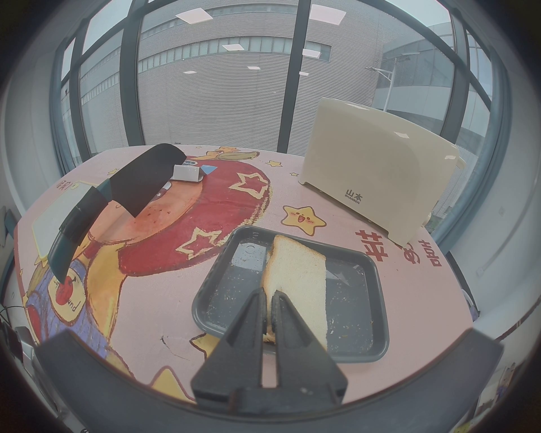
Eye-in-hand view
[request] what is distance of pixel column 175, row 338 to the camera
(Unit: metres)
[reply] 0.079
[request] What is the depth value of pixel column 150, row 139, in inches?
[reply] 39.3
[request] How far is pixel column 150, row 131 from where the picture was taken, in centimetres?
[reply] 97.4
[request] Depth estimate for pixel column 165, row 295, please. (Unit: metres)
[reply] 0.103
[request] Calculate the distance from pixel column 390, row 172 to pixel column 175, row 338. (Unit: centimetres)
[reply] 28.8
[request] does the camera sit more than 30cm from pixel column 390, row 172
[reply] No
